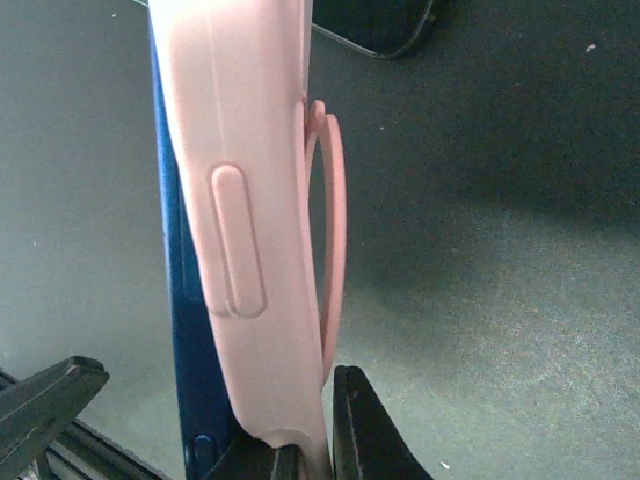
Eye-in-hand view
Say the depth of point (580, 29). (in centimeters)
11.3 cm from the camera.
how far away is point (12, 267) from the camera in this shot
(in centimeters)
Maybe 33.5 cm.
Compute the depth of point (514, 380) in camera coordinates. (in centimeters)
I'd say 14.5 cm.
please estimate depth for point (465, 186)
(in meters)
Approximately 0.137 m.
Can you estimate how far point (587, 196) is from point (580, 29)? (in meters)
They're about 0.042 m apart.
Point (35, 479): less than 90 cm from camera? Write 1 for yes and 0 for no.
1
